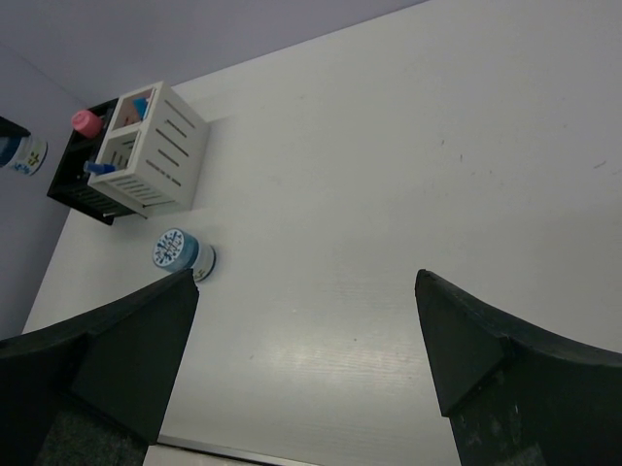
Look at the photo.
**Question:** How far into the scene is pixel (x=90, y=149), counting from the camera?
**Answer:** ~663 mm

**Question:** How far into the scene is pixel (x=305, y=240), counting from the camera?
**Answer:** ~543 mm

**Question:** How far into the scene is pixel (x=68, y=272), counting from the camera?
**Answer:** ~758 mm

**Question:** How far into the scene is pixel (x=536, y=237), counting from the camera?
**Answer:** ~413 mm

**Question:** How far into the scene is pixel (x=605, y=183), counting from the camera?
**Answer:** ~405 mm

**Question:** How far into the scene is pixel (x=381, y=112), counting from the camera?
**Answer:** ~579 mm

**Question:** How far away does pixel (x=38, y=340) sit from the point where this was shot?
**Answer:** ~80 mm

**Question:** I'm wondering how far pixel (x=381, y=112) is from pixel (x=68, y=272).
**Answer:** ~678 mm

